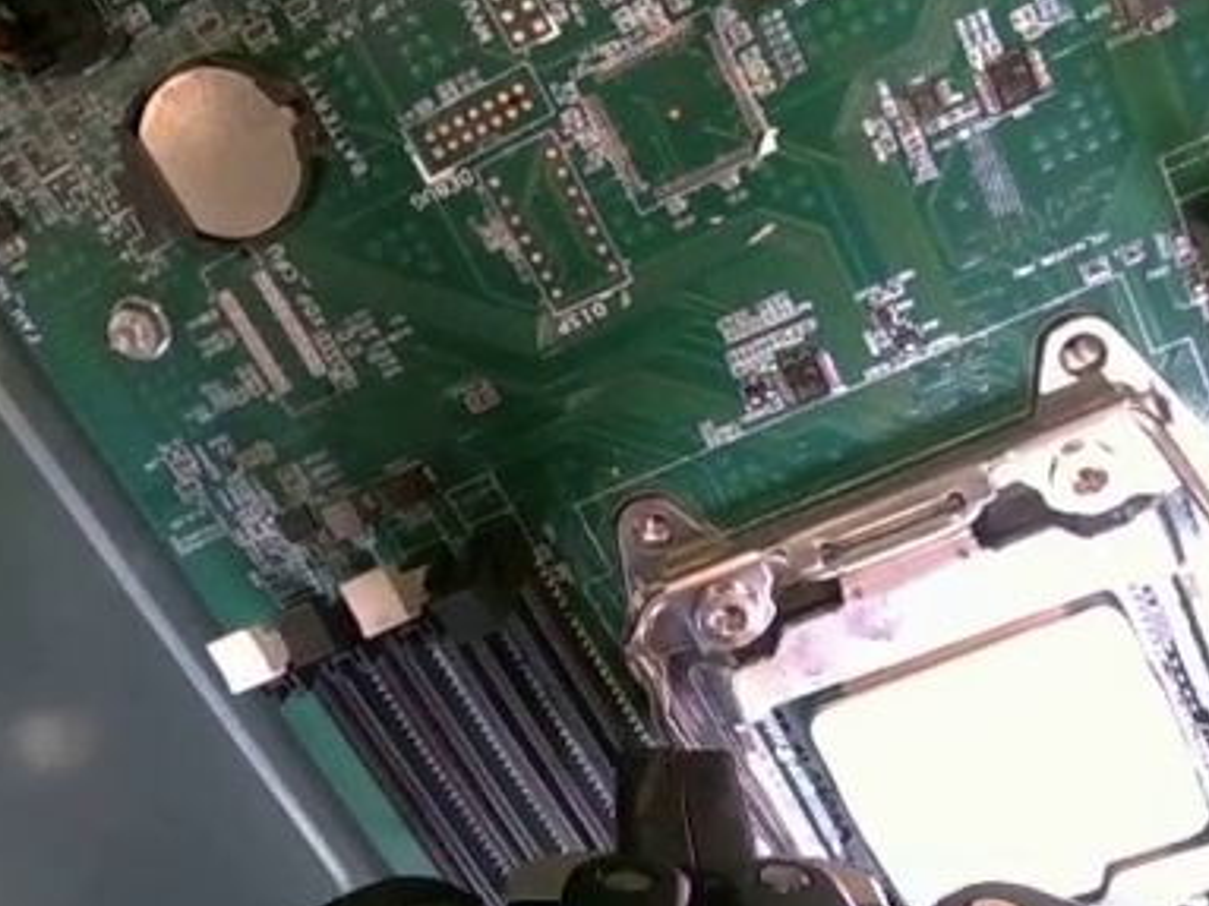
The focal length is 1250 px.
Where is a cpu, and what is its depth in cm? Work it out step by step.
Pixel: (1040, 740)
Edges: (859, 832), (1177, 718)
Apparent size = √((1177 - 859)² + (832 - 718)²) = 338 px
True size ≈ 4.3 cm
Depth = focal length × true size / apparent size = 1250 × 4.3 / 338 = 15.9 cm
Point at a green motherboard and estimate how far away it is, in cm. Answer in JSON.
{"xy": [522, 172], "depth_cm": 14.5}
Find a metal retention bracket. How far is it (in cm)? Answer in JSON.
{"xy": [901, 547], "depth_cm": 15.0}
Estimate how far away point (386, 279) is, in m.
0.153
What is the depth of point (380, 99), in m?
0.144
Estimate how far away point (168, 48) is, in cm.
14.5
